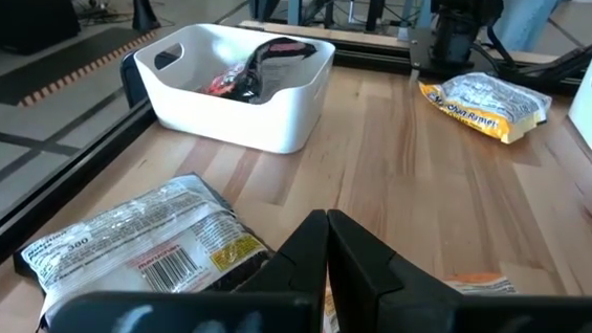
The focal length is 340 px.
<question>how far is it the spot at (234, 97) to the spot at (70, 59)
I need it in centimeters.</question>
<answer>The distance is about 307.5cm.</answer>
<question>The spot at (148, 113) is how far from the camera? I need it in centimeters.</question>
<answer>That's 39.3cm.</answer>
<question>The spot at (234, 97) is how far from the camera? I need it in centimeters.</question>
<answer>The camera is 36.7cm from the spot at (234, 97).</answer>
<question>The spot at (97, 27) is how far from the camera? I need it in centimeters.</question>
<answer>333.9cm, roughly.</answer>
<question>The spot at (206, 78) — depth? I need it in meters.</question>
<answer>About 0.474m from the camera.</answer>
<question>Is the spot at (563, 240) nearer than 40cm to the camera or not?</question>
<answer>yep</answer>
